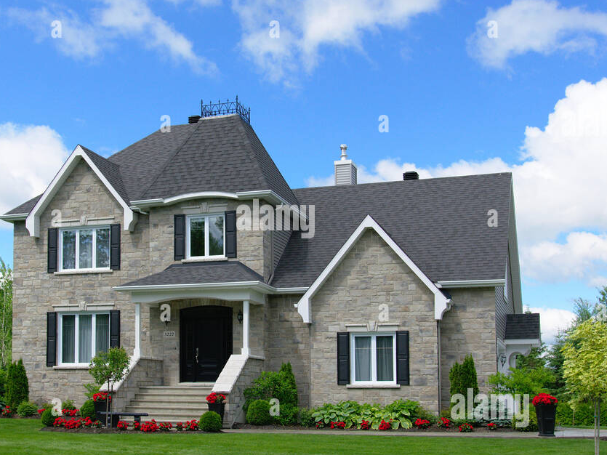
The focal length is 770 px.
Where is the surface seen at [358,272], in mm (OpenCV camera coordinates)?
(1563, 1291, 21947)

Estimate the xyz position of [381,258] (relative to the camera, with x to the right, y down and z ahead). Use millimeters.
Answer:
(2184, 872, 21811)

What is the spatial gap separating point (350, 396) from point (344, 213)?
7.40 meters

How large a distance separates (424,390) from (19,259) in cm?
1412

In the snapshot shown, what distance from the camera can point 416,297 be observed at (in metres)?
21.4

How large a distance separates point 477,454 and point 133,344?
511 inches

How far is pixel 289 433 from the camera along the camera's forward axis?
18254 mm

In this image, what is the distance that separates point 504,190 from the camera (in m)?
25.7

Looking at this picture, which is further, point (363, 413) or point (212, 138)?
point (212, 138)

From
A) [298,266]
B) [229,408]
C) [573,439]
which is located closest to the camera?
[573,439]

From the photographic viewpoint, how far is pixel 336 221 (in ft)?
86.7

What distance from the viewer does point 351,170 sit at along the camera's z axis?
99.8ft

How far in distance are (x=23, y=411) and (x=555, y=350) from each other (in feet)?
78.8

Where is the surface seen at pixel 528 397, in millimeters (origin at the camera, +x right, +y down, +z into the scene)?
(5579, 4240, 19289)

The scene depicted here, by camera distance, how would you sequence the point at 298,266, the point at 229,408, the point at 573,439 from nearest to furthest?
the point at 573,439 < the point at 229,408 < the point at 298,266

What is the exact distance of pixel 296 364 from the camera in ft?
74.2

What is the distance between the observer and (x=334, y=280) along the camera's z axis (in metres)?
22.2

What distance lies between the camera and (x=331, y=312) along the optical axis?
2210cm

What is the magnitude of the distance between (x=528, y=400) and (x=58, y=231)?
15.5 meters

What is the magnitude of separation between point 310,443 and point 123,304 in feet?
34.1

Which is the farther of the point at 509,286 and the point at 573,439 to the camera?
the point at 509,286

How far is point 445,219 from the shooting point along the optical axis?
25.3m

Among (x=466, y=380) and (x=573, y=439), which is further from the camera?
(x=466, y=380)
